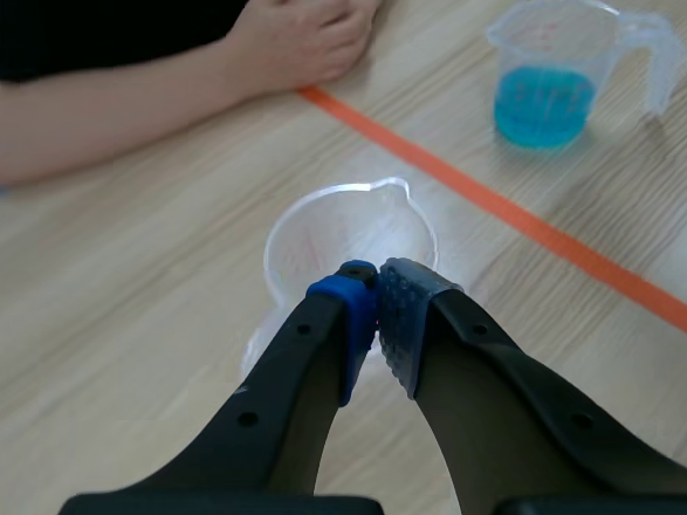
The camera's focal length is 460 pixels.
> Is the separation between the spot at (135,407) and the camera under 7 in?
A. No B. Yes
A. No
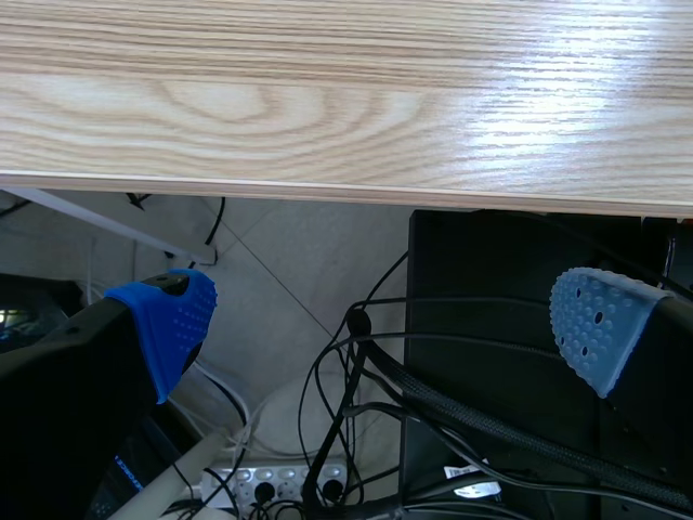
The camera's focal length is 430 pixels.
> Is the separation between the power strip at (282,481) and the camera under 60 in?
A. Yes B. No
A. Yes
